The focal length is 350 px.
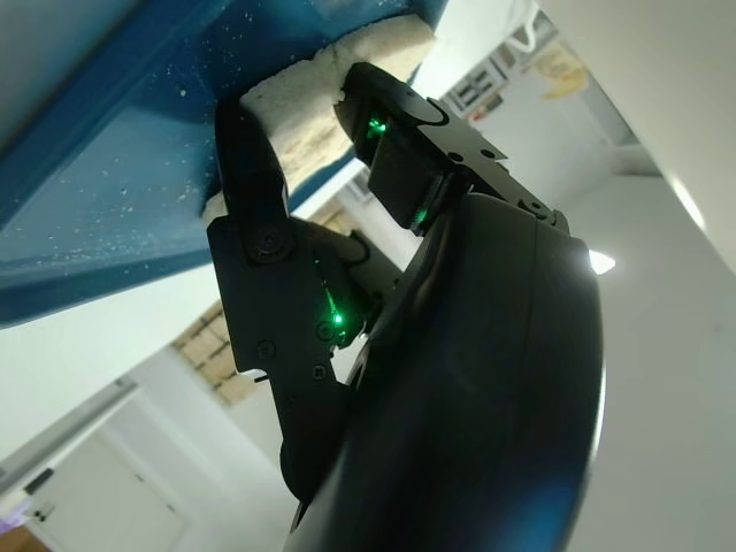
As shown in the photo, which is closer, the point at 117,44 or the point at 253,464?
the point at 117,44

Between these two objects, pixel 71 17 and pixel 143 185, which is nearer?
pixel 71 17

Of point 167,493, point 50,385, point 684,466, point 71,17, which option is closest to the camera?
point 71,17

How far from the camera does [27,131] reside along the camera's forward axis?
0.206 feet

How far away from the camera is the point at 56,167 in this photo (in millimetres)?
65

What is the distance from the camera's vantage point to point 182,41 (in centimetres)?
6.5

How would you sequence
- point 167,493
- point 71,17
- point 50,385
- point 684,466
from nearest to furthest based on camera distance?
point 71,17, point 50,385, point 684,466, point 167,493

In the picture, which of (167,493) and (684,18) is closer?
(684,18)

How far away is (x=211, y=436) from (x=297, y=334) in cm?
393.2

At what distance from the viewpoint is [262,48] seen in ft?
0.285

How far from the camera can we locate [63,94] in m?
0.062

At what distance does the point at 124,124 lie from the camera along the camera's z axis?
0.251ft

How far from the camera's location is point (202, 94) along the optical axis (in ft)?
0.285

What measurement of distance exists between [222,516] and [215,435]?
2.695ft

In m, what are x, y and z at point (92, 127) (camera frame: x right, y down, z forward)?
(-0.050, -0.027, 0.064)

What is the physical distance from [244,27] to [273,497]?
4.292 meters

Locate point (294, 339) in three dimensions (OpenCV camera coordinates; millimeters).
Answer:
(-13, 15, 75)

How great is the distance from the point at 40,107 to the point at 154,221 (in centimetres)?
7.0

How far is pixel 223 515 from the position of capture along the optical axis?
3396 mm

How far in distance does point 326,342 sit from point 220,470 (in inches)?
160.89

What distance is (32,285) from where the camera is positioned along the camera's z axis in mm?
104

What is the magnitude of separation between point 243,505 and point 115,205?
4.248 m

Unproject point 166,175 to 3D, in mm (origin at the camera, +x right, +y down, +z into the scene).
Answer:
(-59, -30, 108)
